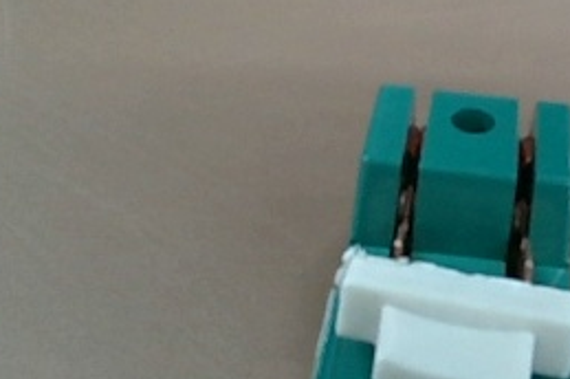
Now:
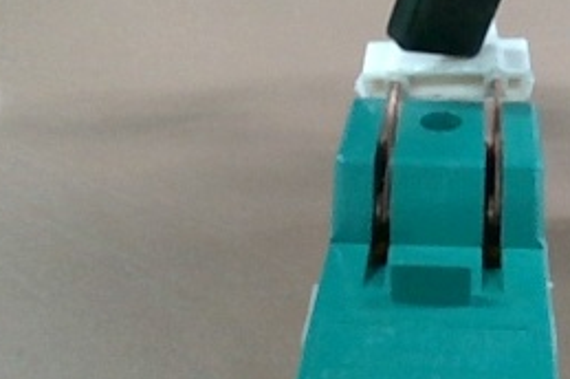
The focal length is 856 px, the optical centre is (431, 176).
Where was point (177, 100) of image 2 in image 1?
[191, 39]
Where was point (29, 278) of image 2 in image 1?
[35, 236]
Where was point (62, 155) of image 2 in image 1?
[71, 96]
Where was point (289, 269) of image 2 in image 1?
[301, 245]
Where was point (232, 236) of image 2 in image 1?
[244, 203]
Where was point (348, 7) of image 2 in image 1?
out of view
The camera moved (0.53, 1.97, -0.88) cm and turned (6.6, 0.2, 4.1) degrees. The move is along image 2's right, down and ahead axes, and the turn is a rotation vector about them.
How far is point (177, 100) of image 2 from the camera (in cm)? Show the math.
In image 1: (191, 39)
Lens distortion: small
With the camera's turn undone = (191, 39) rotated by (-6.6, -0.2, -4.1) degrees = (185, 156)
Parallax in y = 156 - 100 = 56 px
Pixels from centre = 156 - 176 = -20 px
Depth = (focal length * move down - pixels from centre * move ahead) / parallax = (856 * 1.97 - (-20) * (-0.88)) / 56 = (1686.32 - 17.6) / 56 = 1668.72 / 56 = 29.8 cm
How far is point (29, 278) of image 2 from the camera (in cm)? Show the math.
In image 1: (35, 236)
Lens distortion: small
With the camera's turn undone = (35, 236) rotated by (-6.6, -0.2, -4.1) degrees = (34, 365)
Parallax in y = 365 - 278 = 87 px
Pixels from centre = 365 - 176 = 189 px
Depth = (focal length * move down - pixels from centre * move ahead) / parallax = (856 * 1.97 - 189 * (-0.88)) / 87 = (1686.32 - (-166.32)) / 87 = 1852.64 / 87 = 21.3 cm
